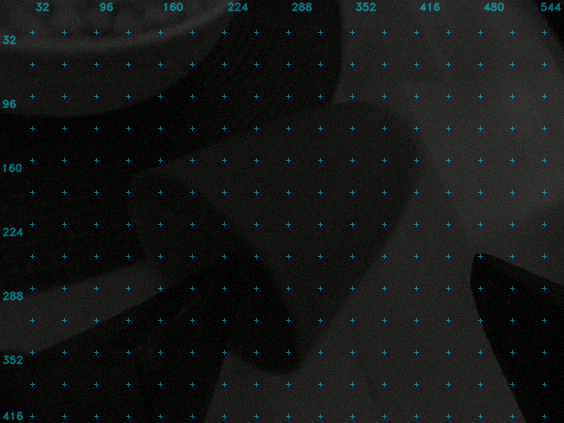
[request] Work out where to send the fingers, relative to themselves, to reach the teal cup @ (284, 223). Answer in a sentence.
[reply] Along the gripper's own axes, the teal cup @ (284, 223) is offset from the fingertips by 2.0 centimeters left, 1.4 centimeters up and 0.4 centimeters forward.
